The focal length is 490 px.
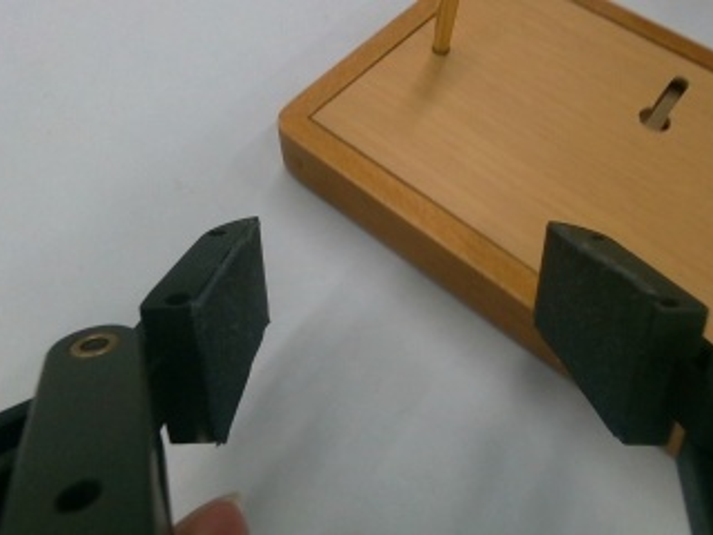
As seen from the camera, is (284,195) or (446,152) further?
(284,195)

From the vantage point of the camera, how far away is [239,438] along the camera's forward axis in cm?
12.1

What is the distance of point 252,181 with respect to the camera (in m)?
0.158

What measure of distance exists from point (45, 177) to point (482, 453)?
15.5cm

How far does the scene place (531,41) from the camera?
0.156 m

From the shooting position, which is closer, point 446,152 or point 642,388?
point 642,388

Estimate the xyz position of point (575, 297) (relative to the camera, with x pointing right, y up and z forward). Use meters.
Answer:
(0.042, -0.006, 0.091)

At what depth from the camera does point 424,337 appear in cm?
13.5

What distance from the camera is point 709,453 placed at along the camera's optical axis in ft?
0.216

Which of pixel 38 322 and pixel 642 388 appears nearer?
pixel 642 388

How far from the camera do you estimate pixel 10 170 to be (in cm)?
15.7

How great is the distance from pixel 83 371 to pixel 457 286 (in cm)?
9.4

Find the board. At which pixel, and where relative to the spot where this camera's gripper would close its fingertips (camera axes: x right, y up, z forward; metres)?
(591,168), offset (0.058, 0.023, 0.025)

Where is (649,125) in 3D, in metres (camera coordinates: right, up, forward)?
(0.088, 0.042, 0.141)

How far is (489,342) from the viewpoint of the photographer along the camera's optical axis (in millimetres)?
135

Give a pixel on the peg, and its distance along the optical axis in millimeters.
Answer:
(444, 25), 147 millimeters

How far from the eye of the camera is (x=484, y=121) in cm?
14.0

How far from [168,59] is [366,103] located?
0.087 metres

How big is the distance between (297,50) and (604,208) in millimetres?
126
